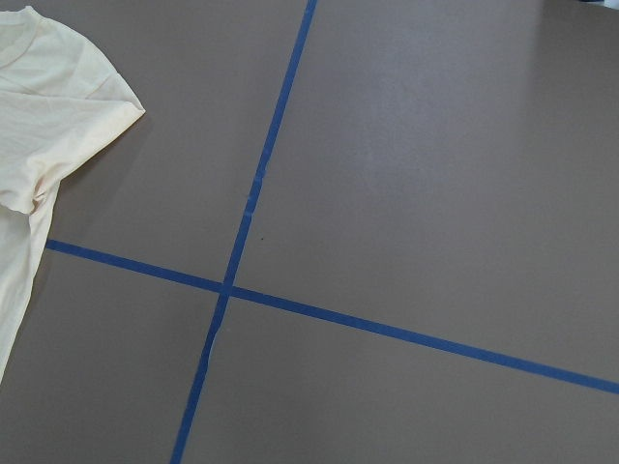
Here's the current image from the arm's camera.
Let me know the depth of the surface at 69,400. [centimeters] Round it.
around 42 cm
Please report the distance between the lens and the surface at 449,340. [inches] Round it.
around 17 in
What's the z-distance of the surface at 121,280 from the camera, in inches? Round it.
around 17 in
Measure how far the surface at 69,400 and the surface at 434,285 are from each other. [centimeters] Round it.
around 36 cm
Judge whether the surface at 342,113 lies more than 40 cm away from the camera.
yes
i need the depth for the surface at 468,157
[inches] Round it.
around 18 in
